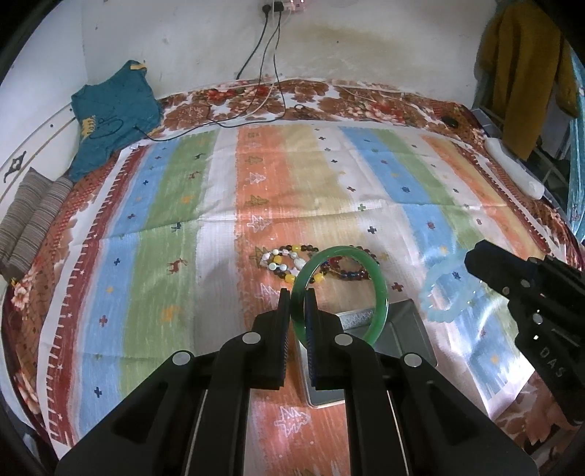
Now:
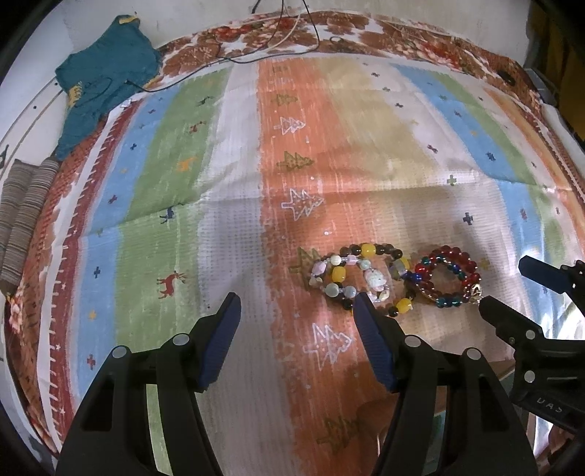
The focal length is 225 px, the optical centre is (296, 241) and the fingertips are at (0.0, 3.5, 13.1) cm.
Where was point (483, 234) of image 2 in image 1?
[385, 239]
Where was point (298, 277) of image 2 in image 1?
[254, 261]
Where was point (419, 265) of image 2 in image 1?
[330, 256]
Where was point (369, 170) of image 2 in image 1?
[302, 205]
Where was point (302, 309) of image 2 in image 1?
[255, 276]
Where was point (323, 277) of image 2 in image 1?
[268, 261]
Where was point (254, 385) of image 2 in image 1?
[224, 316]
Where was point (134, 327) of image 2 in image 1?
[146, 294]
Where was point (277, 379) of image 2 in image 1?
[238, 311]
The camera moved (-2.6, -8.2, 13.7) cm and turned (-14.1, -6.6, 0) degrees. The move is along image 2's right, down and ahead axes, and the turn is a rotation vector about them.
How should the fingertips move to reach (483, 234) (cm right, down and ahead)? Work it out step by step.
In image 1: (385, 239)
Lens distortion: too large to triangulate
Depth ≈ 19.4 cm
Right of the camera ≈ 21.7 cm
Down from the camera ≈ -0.8 cm
From the fingertips = (right, down, depth) - fingertips = (21.7, -0.8, 19.4) - (0.0, 3.5, 13.1) = (21.7, -4.3, 6.3) cm
Between the fingers? no
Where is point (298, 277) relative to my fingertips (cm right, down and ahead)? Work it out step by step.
In image 1: (254, 261)
Lens distortion: small
Corrected for the turn = (254, 261) rotated by (14.1, 6.6, 0) degrees = (280, 205)
Shift in y = 205 - 277 = -72 px
Pixels from centre = 205 - 241 = -36 px
Depth = (focal length * move down - pixels from centre * move ahead) / shift = (225 * (-8.2) - (-36) * 13.7) / (-72) = (-1845 - (-493.2)) / (-72) = -1351.8 / (-72) = 18.8 cm
Right of the camera = (x - centre x) * depth / focal length = (298 - 296) * 18.8 / 225 = 0.2 cm
Down from the camera = (y - centre y) * depth / focal length = (277 - 241) * 18.8 / 225 = 3.0 cm
From the fingertips = (right, down, depth) - fingertips = (0.2, 3.0, 18.8) - (0.0, 3.5, 13.1) = (0.2, -0.5, 5.7) cm
Between the fingers? no
